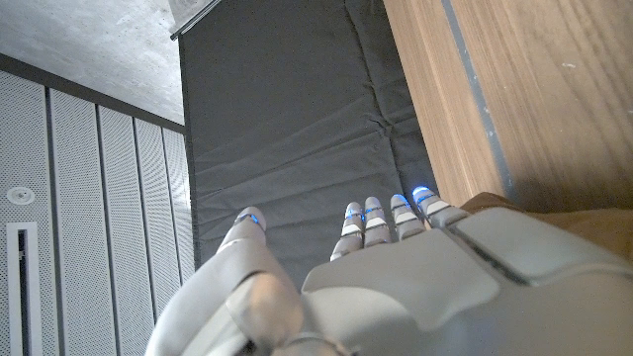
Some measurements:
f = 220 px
The range from the camera to the point at (233, 44) is 90cm.
Between the ribbed grey panel near (90, 218) and the point at (464, 21), the one lying at greater depth is the ribbed grey panel near (90, 218).
Between the point at (574, 130) and the point at (373, 173), the more distant from the lens is the point at (373, 173).
The z-distance from the camera to the point at (355, 126) is 65cm.
